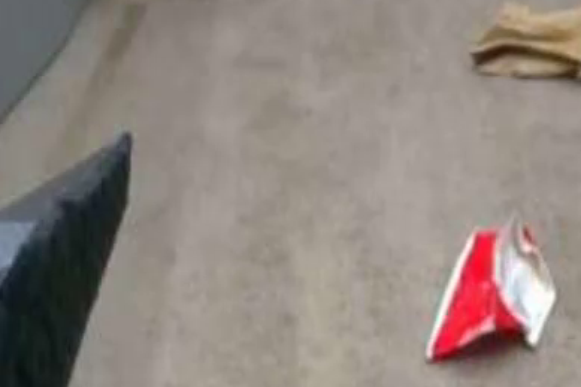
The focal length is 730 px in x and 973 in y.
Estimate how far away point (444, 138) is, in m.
0.980
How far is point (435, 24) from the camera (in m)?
1.272
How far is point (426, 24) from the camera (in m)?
1.275
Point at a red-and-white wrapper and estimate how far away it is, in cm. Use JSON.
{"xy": [499, 290], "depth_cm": 69.0}
